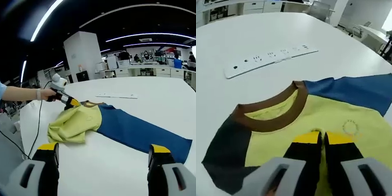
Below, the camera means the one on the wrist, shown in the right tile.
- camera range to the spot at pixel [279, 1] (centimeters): 153.5
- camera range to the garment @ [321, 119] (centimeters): 17.9
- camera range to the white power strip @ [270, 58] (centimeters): 27.0
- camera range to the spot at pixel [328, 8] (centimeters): 183.9
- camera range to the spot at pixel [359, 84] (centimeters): 25.5
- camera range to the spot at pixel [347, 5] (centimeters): 299.7
